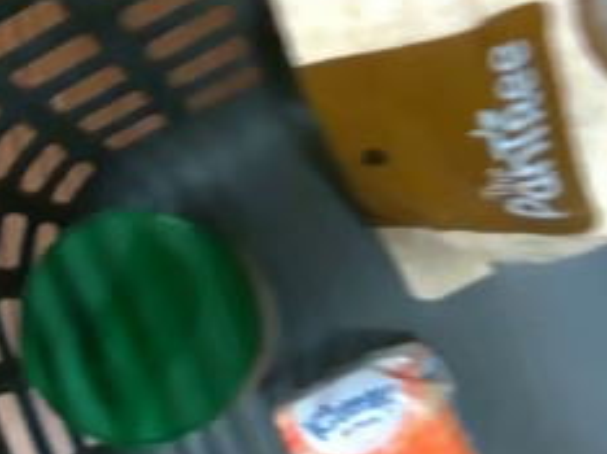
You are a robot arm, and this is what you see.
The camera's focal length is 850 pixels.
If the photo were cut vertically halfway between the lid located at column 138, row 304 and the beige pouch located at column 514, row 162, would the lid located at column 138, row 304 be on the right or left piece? Left
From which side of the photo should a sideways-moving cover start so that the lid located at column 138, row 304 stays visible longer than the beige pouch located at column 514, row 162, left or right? Right
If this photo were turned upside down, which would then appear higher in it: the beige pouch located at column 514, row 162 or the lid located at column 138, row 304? The lid
